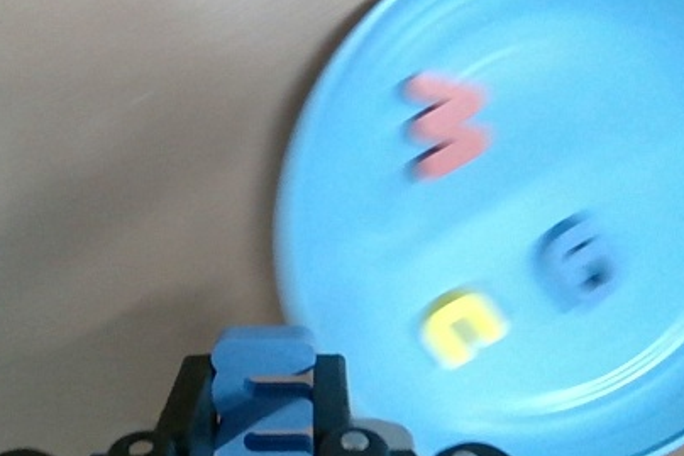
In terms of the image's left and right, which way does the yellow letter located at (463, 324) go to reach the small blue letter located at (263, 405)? left
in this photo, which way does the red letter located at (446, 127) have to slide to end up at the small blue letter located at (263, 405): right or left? left
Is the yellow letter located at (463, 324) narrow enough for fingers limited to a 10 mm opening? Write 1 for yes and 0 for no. 0
